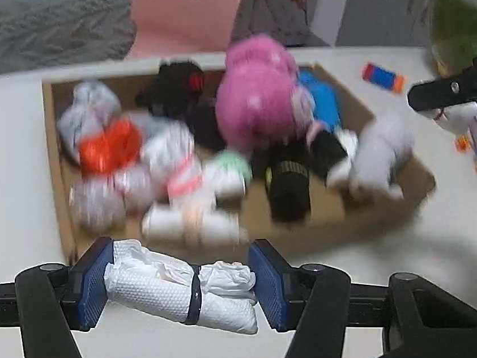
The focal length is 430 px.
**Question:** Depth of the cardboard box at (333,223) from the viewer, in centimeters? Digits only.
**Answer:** 29.7

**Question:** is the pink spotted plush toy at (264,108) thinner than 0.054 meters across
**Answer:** nope

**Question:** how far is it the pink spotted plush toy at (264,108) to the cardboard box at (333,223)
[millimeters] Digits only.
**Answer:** 104

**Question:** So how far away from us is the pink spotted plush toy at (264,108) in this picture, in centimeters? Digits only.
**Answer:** 33.0

